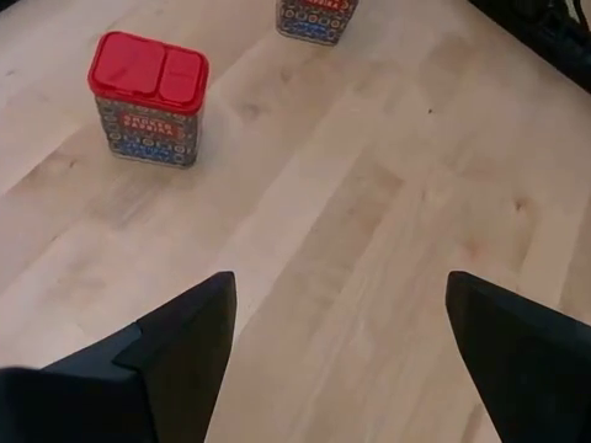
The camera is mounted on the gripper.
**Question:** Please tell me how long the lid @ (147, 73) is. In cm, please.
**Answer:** 6.5

